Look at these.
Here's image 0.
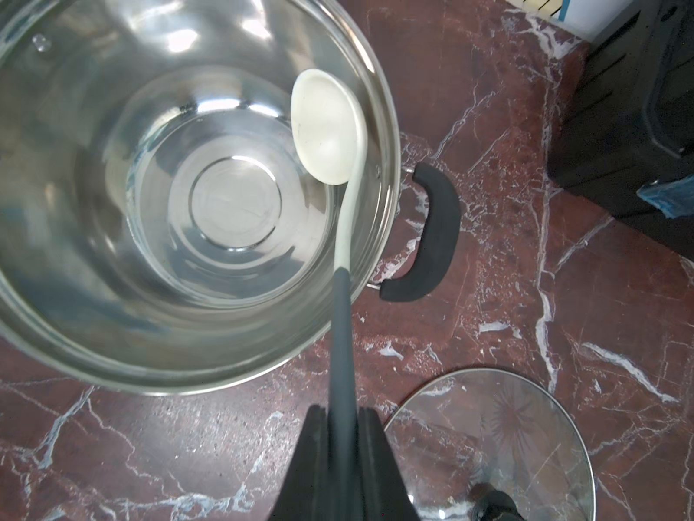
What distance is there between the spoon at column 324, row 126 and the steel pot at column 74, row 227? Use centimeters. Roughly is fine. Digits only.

20

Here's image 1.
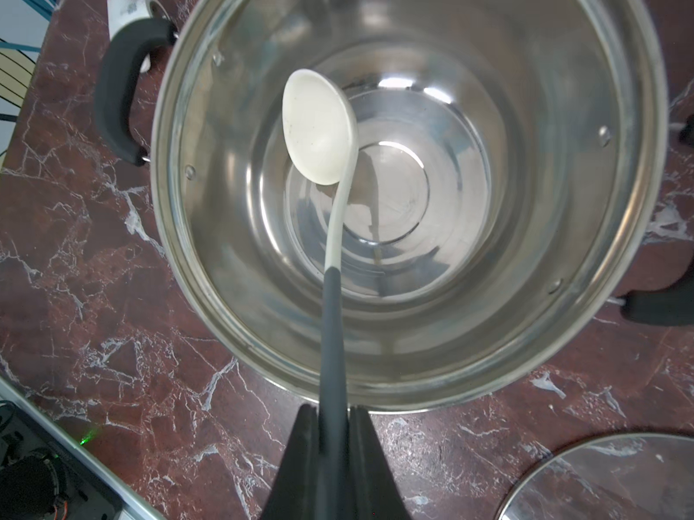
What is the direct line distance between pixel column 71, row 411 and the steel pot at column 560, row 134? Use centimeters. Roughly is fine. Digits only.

53

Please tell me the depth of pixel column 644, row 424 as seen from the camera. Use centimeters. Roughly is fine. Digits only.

23

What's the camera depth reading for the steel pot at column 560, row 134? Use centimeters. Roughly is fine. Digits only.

16

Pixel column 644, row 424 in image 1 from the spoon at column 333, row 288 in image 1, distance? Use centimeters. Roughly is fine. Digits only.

27

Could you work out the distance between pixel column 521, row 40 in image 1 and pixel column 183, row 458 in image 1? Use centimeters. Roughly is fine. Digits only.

44

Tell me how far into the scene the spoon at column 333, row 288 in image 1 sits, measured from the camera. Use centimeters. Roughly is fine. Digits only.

12

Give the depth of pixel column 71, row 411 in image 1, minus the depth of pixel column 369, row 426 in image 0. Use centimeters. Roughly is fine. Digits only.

25

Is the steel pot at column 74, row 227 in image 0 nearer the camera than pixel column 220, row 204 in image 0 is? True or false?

true

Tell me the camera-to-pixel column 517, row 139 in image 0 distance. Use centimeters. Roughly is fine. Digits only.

33

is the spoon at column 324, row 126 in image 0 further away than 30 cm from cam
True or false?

false

